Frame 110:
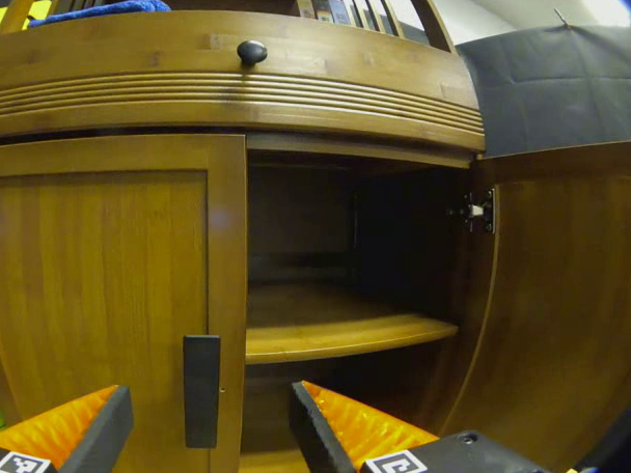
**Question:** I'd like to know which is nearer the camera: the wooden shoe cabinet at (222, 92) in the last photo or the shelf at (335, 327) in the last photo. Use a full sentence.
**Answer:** Comparing the wooden shoe cabinet at (222, 92) in the last photo and the shelf at (335, 327) in the last photo, the smaller distance from the camera belongs to the wooden shoe cabinet.

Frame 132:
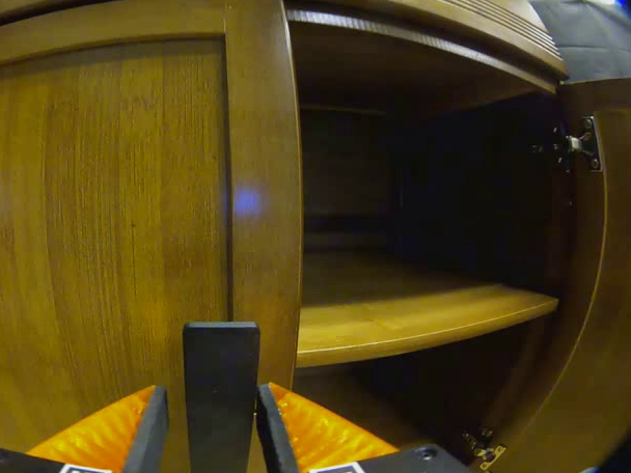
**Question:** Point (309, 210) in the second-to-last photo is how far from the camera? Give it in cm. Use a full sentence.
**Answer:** The z-distance from the camera to point (309, 210) in the second-to-last photo is 67.9 cm.

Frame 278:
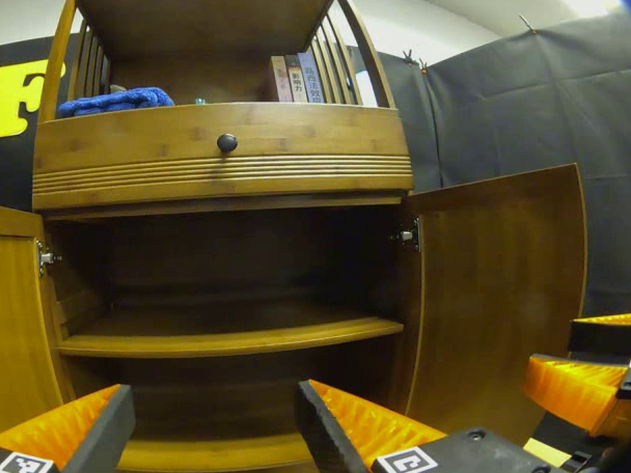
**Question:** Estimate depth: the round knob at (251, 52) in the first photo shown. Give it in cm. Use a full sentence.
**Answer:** Seen from the camera, the round knob at (251, 52) in the first photo shown lies at a depth of 24.9 cm.

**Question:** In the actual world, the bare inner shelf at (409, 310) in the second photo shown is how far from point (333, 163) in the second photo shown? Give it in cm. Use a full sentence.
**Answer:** A straight line from the bare inner shelf at (409, 310) in the second photo shown to point (333, 163) in the second photo shown would be 35.9 cm long.

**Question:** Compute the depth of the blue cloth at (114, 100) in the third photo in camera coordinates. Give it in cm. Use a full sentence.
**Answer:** The z-distance from the camera to the blue cloth at (114, 100) in the third photo is 42.0 cm.

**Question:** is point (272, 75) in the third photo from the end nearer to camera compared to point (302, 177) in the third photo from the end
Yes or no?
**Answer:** yes

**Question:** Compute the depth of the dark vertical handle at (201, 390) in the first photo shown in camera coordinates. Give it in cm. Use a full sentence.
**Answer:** The dark vertical handle at (201, 390) in the first photo shown lies at roughly 25.0 cm from the camera.

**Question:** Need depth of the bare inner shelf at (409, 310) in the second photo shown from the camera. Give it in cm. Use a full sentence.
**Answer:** From where the picture was taken, the bare inner shelf at (409, 310) in the second photo shown is about 24.0 cm away.

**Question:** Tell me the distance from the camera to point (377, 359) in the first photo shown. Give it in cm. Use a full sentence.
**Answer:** Along the camera's viewing axis, point (377, 359) in the first photo shown is 56.4 cm out.

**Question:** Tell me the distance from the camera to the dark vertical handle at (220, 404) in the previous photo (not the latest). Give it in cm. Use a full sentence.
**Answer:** Along the camera's viewing axis, the dark vertical handle at (220, 404) in the previous photo (not the latest) is 12.8 cm out.

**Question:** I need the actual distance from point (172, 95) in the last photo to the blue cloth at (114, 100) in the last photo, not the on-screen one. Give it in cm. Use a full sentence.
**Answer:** The 3D distance between point (172, 95) in the last photo and the blue cloth at (114, 100) in the last photo comes to 42.4 cm.

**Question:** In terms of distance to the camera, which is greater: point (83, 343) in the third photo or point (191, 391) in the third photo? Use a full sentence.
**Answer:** Measured from the camera, the farther of point (83, 343) in the third photo and point (191, 391) in the third photo is point (191, 391) in the third photo.

